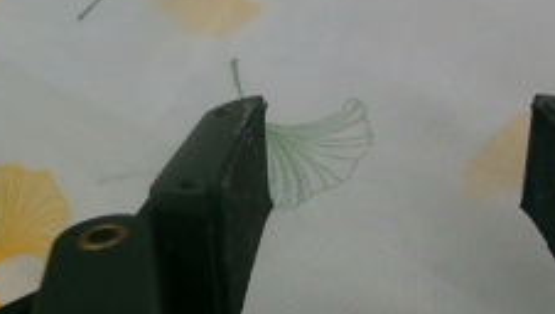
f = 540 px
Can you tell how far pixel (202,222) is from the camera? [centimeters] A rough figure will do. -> 7 cm
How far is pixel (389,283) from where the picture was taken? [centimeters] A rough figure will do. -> 14 cm
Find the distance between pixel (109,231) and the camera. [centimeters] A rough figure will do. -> 7 cm
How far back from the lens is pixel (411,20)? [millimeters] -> 167 mm
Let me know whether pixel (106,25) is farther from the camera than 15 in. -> no
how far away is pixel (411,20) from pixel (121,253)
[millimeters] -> 128 mm
